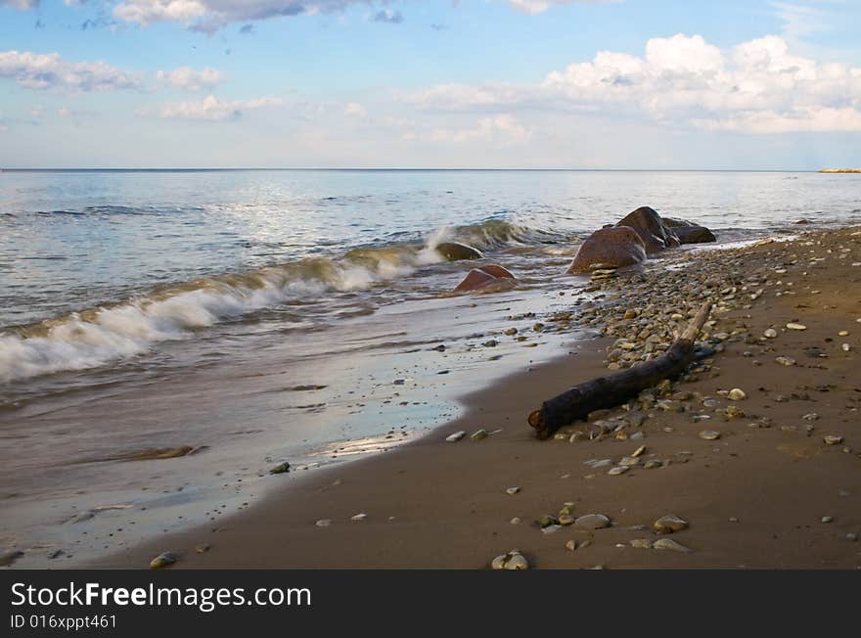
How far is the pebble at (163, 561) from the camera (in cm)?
365.4
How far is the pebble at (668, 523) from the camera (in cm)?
335.9
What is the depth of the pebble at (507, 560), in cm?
319.3
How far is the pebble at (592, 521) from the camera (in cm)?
350.2
